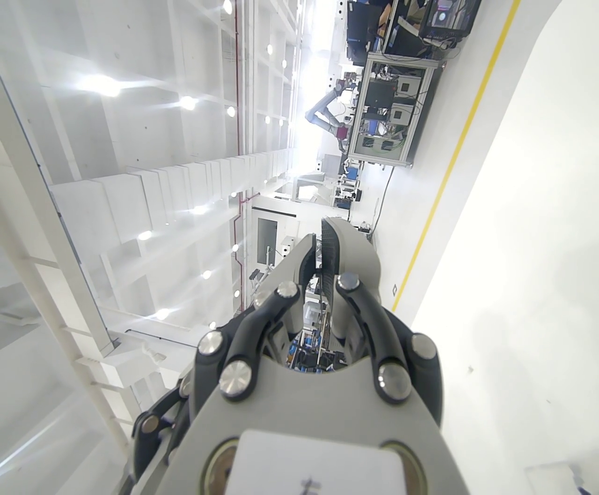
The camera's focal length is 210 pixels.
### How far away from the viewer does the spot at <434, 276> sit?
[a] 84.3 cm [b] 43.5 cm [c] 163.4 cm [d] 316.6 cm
[b]

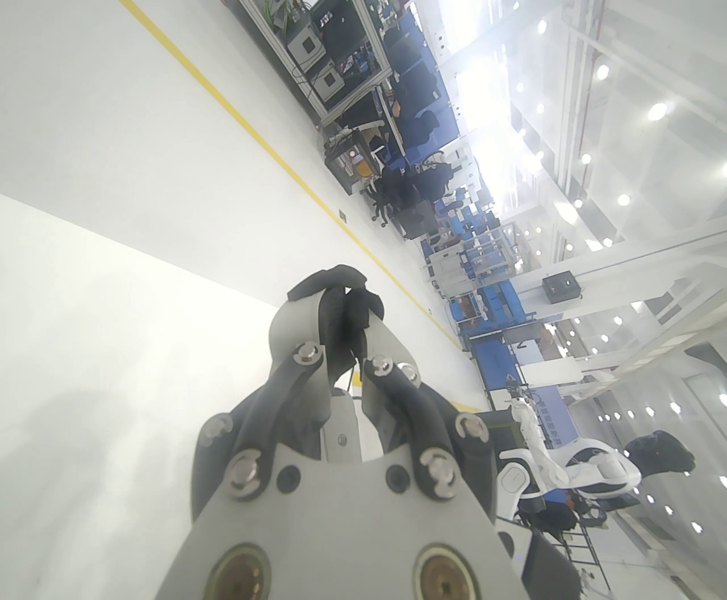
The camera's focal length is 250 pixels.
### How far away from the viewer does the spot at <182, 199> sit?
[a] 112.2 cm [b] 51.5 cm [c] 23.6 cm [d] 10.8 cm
[a]

